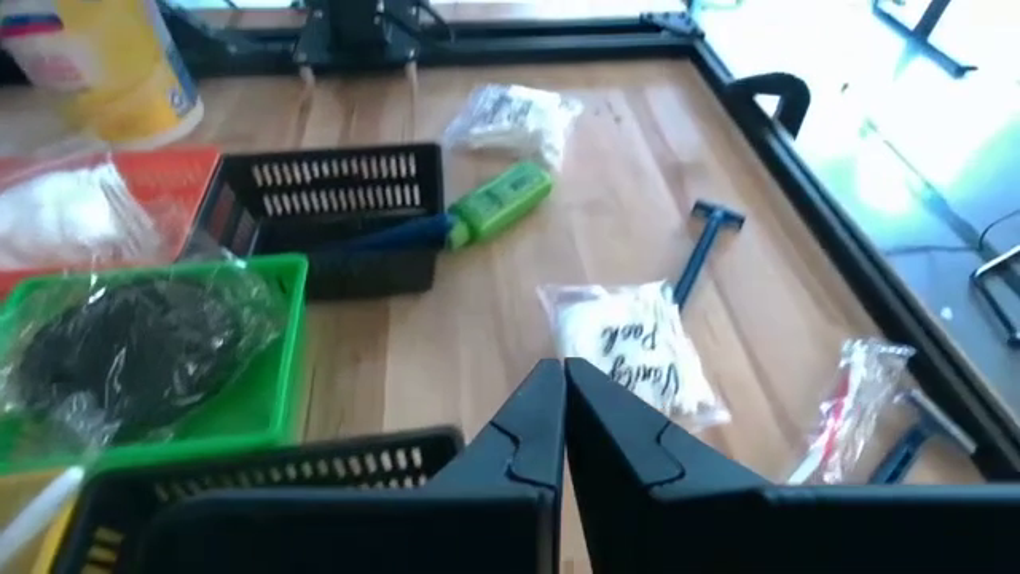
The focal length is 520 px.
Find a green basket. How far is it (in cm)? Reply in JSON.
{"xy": [246, 421], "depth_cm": 28.2}
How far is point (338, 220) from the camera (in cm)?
39.1
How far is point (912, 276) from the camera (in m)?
1.529
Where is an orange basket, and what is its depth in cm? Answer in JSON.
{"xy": [168, 174], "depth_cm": 36.1}
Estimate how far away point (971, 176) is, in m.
1.861
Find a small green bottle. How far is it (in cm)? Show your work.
Location: (504, 200)
Opposite edges: (483, 186), (508, 227)
Size in pixels = sqrt((508 - 483)^2 + (227 - 186)^2) = 48 px
Physical size: about 3.6 cm
Distance = focal length * physical size / size in pixels = 520 * 3.6 / 48 = 39.0 cm
